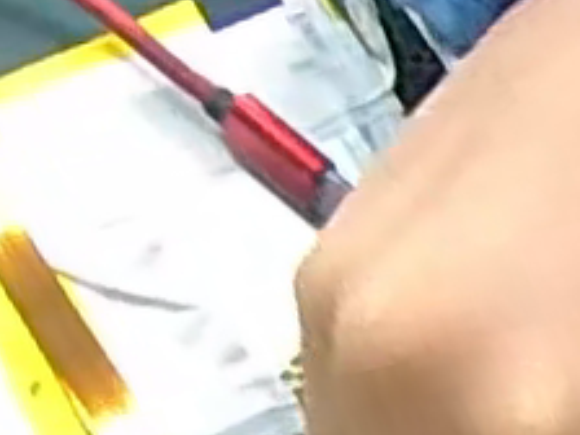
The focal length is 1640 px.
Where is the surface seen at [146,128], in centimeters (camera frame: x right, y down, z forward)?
(-2.2, -1.4, 25.6)

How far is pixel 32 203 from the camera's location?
24.9 cm

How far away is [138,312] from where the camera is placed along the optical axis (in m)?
0.239

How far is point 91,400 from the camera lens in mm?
230

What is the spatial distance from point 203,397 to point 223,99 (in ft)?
0.156

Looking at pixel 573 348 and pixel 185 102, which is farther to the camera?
pixel 185 102

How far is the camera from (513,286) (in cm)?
15.5

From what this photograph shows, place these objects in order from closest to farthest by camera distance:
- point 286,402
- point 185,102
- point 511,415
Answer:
1. point 511,415
2. point 286,402
3. point 185,102

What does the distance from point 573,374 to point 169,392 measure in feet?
0.316

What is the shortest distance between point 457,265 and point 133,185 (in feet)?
0.329

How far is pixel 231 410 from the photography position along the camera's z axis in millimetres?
229

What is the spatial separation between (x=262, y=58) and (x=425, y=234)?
102 millimetres

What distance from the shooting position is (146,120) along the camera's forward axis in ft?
0.843

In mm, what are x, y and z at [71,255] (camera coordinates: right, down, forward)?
(-32, 6, 244)

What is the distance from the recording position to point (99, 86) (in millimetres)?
260

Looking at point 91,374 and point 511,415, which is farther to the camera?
point 91,374

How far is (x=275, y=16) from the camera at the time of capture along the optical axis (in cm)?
26.6

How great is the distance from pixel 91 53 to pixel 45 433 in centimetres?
6.4

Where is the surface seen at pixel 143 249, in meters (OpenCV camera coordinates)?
(-0.021, 0.005, 0.245)

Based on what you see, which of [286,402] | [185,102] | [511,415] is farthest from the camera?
[185,102]

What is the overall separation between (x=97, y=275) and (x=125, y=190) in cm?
1.5

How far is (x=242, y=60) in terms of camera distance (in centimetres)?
26.1

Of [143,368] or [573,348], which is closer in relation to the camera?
[573,348]
